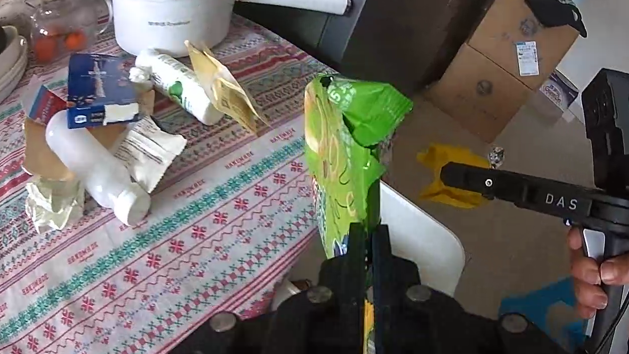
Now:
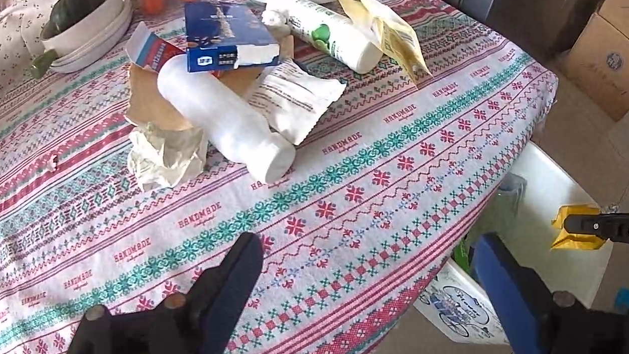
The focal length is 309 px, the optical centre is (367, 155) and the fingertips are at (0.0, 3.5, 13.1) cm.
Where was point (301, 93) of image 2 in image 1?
[154, 147]
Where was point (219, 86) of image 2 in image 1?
[91, 141]
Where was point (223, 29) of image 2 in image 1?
[97, 88]
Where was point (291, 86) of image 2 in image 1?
[147, 141]
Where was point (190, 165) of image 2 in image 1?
[72, 211]
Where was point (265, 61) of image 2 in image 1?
[128, 118]
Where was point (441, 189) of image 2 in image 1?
[271, 225]
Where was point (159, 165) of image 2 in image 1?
[48, 210]
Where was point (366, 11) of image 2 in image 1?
[215, 67]
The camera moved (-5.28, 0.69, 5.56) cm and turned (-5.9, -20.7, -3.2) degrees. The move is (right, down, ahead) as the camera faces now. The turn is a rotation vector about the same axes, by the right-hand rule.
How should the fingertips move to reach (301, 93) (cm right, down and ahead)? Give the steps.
Match in image 1: (154, 147)
Lens distortion: large, but it mostly cancels out here
With the camera's turn undone = (154, 147) rotated by (5.9, 20.7, 3.2) degrees = (291, 111)
Shift in y = 111 - 93 = 18 px
Pixels from centre = 111 - 155 = -44 px
Depth = (focal length * move down - pixels from centre * move ahead) / shift = (309 * 0.69 - (-44) * 5.56) / 18 = (213.21 - (-244.64)) / 18 = 457.85 / 18 = 25.4 cm
Right of the camera ~ -5.6 cm
Down from the camera ~ -5.3 cm
Offset = (right, down, depth) - fingertips = (-5.6, -5.3, 25.4) - (0.0, 3.5, 13.1) = (-5.6, -8.8, 12.3) cm
Between the fingers? no
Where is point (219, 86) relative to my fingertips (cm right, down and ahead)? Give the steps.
Match in image 1: (91, 141)
Lens distortion: too large to triangulate
Depth ~ 25.0 cm
Right of the camera ~ -13.3 cm
Down from the camera ~ -6.2 cm
Offset = (right, down, depth) - fingertips = (-13.3, -6.2, 25.0) - (0.0, 3.5, 13.1) = (-13.3, -9.7, 11.9) cm
Between the fingers? no
